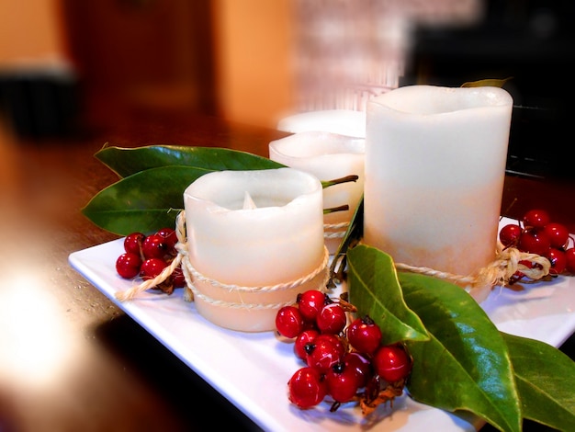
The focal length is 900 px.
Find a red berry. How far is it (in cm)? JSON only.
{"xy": [307, 388], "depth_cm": 40.1}
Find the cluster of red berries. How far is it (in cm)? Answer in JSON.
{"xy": [340, 355], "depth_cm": 41.1}
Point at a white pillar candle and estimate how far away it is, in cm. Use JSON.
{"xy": [435, 176], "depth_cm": 45.8}
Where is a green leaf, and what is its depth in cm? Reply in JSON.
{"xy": [179, 158], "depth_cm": 52.0}
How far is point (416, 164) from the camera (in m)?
0.457
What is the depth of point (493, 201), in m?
0.473
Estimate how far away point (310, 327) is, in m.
0.444
